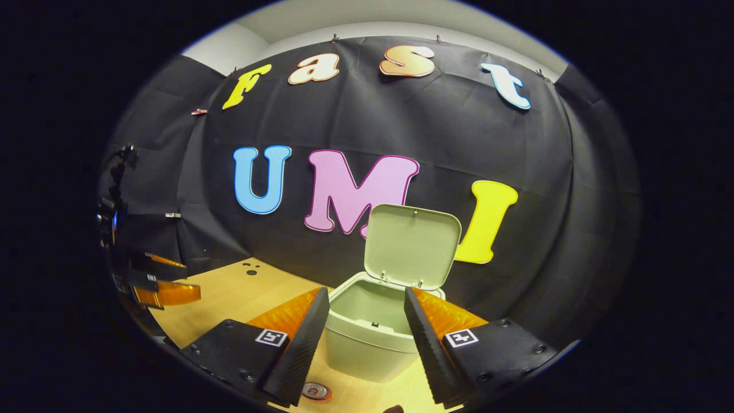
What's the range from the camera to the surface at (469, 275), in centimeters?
Approximately 51.0 cm.
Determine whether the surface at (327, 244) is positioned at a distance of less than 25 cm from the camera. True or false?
false
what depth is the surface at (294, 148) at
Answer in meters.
That's 0.562 m.
